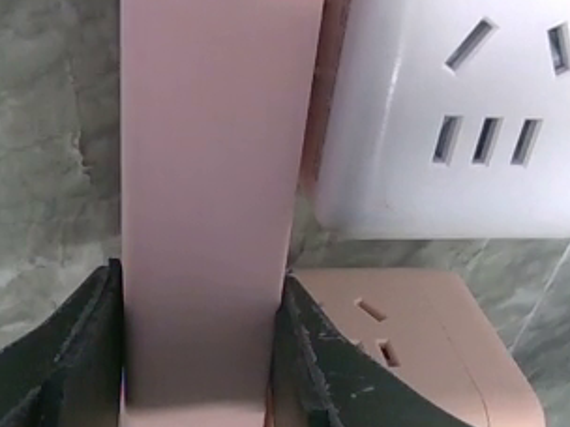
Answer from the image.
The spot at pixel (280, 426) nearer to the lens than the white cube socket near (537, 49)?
Nope.
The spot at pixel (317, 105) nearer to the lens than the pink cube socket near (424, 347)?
Yep.
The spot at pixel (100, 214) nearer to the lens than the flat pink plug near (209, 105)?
Nope.
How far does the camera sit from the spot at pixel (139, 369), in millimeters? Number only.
130
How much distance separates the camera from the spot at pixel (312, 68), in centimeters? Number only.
10.7
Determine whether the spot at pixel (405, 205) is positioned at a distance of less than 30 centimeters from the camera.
Yep.
